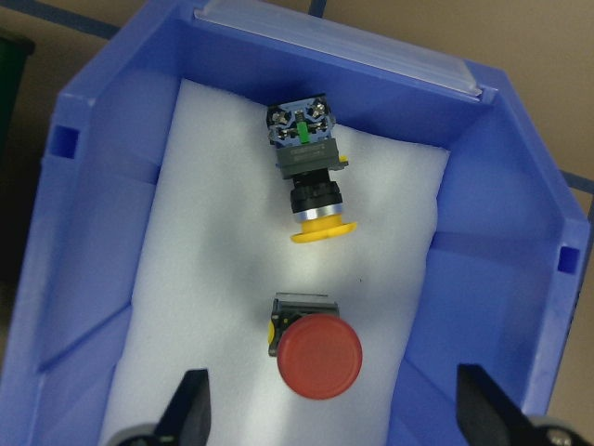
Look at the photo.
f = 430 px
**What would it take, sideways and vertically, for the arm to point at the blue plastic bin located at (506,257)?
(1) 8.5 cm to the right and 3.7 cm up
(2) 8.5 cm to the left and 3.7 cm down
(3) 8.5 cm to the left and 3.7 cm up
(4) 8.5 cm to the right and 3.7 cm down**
1

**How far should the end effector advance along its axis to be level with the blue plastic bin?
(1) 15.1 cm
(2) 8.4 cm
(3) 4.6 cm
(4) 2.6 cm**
3

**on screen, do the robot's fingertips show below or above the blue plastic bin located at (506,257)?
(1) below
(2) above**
1

